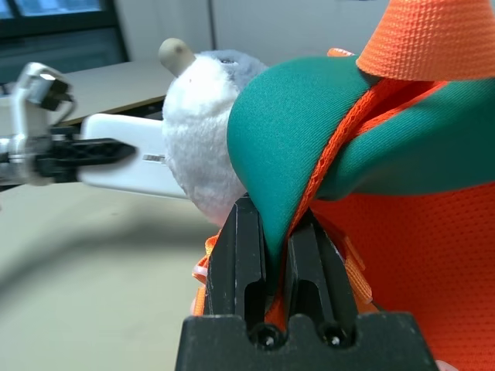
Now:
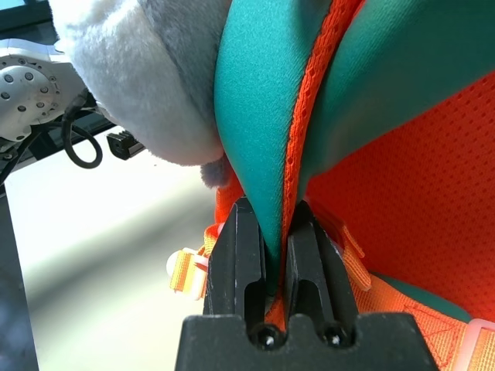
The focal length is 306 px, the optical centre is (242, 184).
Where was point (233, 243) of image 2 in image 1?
on the gripper
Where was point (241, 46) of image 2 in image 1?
moved
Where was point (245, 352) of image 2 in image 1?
on the gripper
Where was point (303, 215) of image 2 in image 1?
on the gripper
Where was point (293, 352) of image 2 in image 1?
on the gripper
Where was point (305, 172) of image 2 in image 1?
on the gripper
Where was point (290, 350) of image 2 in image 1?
on the gripper
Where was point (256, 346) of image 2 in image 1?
on the gripper
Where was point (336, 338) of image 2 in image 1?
on the gripper
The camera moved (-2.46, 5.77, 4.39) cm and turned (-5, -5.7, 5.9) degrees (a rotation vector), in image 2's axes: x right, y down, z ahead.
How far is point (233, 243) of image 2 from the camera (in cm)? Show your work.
In image 1: it moves with the camera, so can't triangulate
Depth ≈ 9.6 cm
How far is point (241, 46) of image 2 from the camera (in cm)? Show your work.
In image 1: it moved, so can't triangulate
Depth ≈ 9.1 cm
